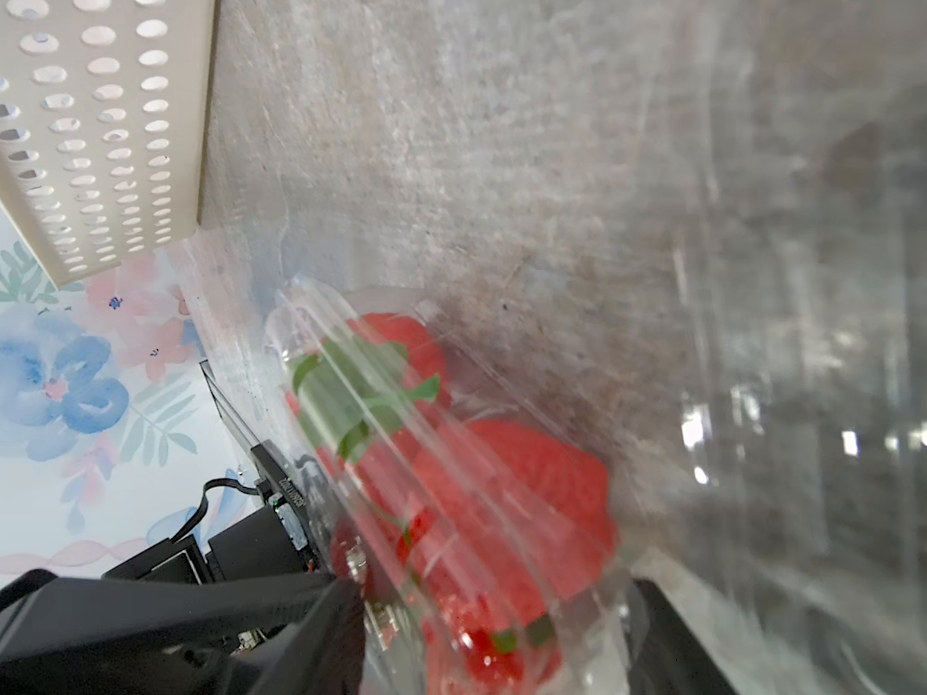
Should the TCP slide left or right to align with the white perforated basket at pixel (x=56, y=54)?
left
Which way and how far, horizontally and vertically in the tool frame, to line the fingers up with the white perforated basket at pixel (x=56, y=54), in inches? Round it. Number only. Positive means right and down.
(-6, -3)
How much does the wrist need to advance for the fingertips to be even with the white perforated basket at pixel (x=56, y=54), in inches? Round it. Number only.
5
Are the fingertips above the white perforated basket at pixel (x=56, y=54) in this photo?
no
